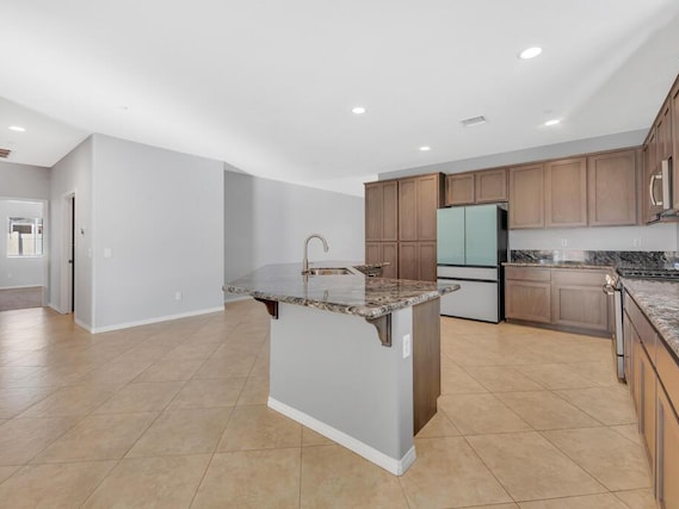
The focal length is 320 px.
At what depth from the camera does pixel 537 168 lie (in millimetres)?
4656

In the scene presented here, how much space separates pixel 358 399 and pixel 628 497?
1.29m

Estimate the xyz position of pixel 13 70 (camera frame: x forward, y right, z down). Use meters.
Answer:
(2.64, -2.72, -1.54)

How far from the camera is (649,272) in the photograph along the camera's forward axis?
2.63 metres

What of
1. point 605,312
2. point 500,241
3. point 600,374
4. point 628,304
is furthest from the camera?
point 500,241

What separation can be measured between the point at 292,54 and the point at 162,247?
11.9 ft

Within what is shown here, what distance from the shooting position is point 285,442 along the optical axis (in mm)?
1904

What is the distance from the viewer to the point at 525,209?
475cm

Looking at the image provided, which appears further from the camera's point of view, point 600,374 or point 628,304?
point 600,374

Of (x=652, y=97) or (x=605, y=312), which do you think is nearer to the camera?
(x=652, y=97)

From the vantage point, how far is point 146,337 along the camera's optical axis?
13.1 ft

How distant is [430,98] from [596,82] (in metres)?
1.40

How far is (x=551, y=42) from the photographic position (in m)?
2.28

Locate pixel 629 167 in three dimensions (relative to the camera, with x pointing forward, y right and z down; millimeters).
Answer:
(4061, 3567, -1076)

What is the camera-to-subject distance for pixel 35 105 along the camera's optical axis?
333 cm

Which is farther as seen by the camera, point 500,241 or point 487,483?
point 500,241

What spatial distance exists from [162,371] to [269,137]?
301cm

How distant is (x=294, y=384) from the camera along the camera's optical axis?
85.3 inches

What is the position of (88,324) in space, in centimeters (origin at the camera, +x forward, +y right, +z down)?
(430, -340, 95)

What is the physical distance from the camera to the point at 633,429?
2063mm

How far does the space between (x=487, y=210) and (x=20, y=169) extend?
26.0 feet

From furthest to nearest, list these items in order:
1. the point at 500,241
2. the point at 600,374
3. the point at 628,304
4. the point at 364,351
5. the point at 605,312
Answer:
the point at 500,241 → the point at 605,312 → the point at 600,374 → the point at 628,304 → the point at 364,351

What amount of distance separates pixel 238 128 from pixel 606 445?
4317 mm
